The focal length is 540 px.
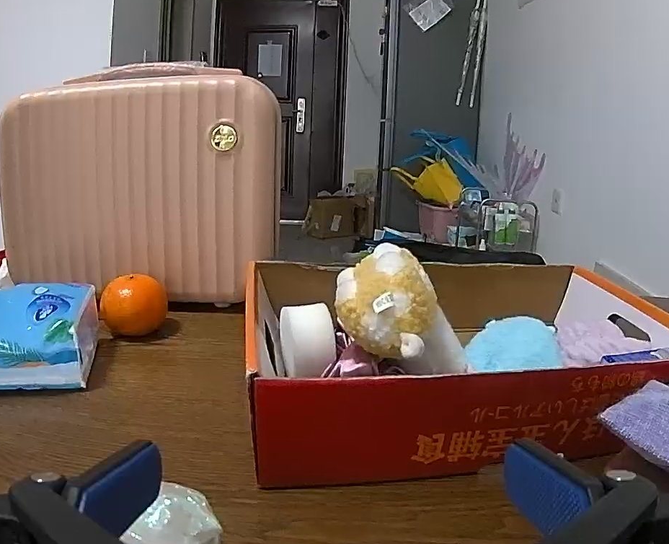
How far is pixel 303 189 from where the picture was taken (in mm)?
4886

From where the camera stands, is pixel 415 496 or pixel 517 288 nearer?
pixel 415 496

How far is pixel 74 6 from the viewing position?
2.343m

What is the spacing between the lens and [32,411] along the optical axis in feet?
1.100

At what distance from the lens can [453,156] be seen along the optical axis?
95.68 inches

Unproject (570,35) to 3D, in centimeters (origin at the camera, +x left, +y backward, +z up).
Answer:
(-86.0, -171.4, 88.2)

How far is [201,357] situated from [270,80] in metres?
4.560

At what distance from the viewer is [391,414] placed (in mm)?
272

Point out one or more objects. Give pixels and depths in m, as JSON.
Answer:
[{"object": "yellow plush", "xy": [389, 303], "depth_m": 0.292}, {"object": "table", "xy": [209, 379], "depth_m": 0.406}]

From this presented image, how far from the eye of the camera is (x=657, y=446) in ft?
0.715

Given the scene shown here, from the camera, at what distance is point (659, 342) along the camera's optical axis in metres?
0.379

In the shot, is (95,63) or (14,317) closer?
(14,317)

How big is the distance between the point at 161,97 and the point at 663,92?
4.159ft

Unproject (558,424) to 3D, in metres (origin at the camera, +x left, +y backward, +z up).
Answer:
(-0.134, -0.293, -0.089)

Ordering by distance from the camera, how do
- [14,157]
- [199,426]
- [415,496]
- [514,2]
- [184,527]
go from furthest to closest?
1. [514,2]
2. [14,157]
3. [199,426]
4. [415,496]
5. [184,527]

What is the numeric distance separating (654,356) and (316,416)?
25.1 centimetres

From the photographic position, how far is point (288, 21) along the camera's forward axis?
445.6cm

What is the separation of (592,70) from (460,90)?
143.0cm
